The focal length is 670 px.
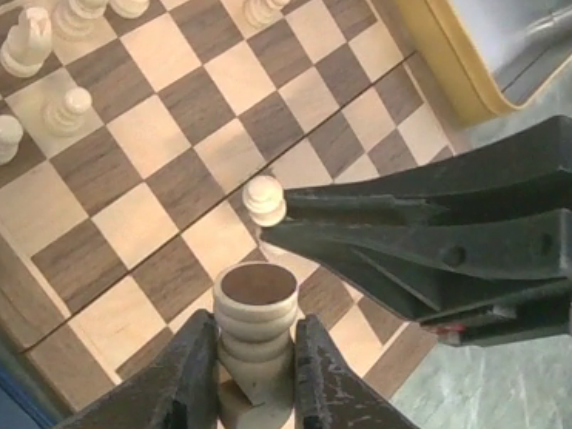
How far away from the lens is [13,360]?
27.4cm

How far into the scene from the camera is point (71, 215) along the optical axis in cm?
28.3

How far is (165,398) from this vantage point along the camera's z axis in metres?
0.09

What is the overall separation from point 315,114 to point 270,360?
9.80 inches

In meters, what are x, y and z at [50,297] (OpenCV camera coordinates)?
(-0.097, 0.034, 0.272)

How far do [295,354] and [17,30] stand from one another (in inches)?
7.80

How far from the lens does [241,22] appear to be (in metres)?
0.35

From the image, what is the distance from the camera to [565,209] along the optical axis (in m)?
0.23

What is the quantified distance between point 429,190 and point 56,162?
155mm

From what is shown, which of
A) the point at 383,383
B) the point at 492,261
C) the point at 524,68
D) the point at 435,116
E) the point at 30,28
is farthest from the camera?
the point at 524,68

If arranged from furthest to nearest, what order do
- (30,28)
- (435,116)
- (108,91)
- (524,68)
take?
(524,68)
(435,116)
(108,91)
(30,28)

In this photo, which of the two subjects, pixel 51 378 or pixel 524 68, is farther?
pixel 524 68

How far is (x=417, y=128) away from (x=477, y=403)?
0.607ft

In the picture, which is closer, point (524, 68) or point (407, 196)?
point (407, 196)

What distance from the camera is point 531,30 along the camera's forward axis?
1.746ft

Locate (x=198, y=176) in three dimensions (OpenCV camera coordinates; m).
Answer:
(-0.042, -0.018, 0.319)

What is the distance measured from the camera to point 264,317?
12.8 cm

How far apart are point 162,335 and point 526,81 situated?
31.9 cm

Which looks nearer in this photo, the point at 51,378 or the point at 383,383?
the point at 51,378

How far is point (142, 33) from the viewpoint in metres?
0.32

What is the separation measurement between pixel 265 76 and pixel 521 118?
0.25 meters

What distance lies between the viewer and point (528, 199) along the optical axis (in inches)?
9.29

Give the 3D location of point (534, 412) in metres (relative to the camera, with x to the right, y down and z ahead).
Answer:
(0.176, 0.140, 0.464)
